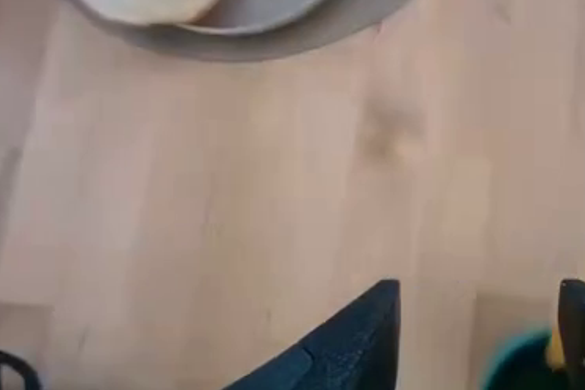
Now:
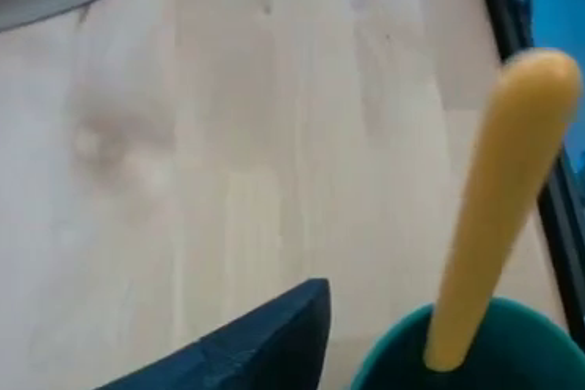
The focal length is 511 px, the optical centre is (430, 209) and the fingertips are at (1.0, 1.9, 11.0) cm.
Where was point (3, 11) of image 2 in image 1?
[329, 31]
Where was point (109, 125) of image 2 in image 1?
[386, 118]
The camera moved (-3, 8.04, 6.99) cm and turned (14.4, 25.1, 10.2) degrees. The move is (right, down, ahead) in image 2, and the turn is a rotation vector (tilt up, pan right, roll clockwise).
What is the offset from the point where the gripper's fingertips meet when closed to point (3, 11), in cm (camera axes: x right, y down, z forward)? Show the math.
Same point in image 1: (329, 31)
Lens distortion: small
With the camera's turn undone = (329, 31) rotated by (-14.4, -25.1, -10.2) degrees = (44, 190)
Shift in y = 190 − 11 = 179 px
Pixels from centre = 190 − 209 = -19 px
Depth = (focal length × move down − pixels from centre × move ahead) ÷ shift = (511 × 8.04 − (-19) × 6.99) ÷ 179 = (4108.44 − (-132.81)) ÷ 179 = 4241.25 ÷ 179 = 23.7 cm
Right of the camera ≈ -20.1 cm
Down from the camera ≈ -9.3 cm
Offset = (right, down, depth) − fingertips = (-20.1, -9.3, 23.7) − (1.0, 1.9, 11.0) = (-21.1, -11.2, 12.7) cm
Between the fingers? no
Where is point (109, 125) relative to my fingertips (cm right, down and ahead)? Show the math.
Same point in image 1: (386, 118)
Lens distortion: small
With the camera's turn undone = (386, 118) rotated by (-14.4, -25.1, -10.2) degrees = (130, 278)
Shift in y = 278 − 125 = 153 px
Pixels from centre = 278 − 209 = 69 px
Depth = (focal length × move down − pixels from centre × move ahead) ÷ shift = (511 × 8.04 − 69 × 6.99) ÷ 153 = (4108.44 − 482.31) ÷ 153 = 3626.13 ÷ 153 = 23.7 cm
Right of the camera ≈ -15.1 cm
Down from the camera ≈ -4.0 cm
Offset = (right, down, depth) − fingertips = (-15.1, -4.0, 23.7) − (1.0, 1.9, 11.0) = (-16.1, -5.9, 12.7) cm
Between the fingers? no
